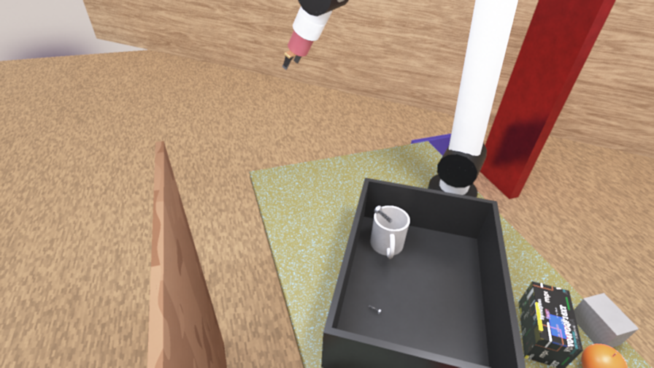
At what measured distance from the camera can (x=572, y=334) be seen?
624 millimetres

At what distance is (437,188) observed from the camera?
97.7cm

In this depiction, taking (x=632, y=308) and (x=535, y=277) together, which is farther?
(x=632, y=308)

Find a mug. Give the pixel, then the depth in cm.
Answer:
[387, 236], 79.5 cm

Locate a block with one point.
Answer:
(604,321)

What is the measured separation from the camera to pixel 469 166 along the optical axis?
869mm

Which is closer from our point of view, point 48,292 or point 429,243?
point 429,243

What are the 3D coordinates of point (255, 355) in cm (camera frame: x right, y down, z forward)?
(-30.6, 73.6, 156.5)

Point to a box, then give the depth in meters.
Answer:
(549,326), 0.635 meters

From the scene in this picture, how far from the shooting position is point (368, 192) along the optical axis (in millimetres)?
875

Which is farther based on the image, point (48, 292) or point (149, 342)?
point (48, 292)

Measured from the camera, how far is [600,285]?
190.3 centimetres

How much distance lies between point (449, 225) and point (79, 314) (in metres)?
1.721

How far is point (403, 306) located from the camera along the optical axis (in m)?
0.735

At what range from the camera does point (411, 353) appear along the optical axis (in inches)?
21.35

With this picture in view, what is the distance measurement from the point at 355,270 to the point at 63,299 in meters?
1.661

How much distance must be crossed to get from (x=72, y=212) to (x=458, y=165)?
2263 millimetres

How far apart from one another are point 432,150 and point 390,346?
2.510ft

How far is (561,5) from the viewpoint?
1826 mm

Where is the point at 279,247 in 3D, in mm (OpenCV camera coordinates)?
(-111, 147, 846)
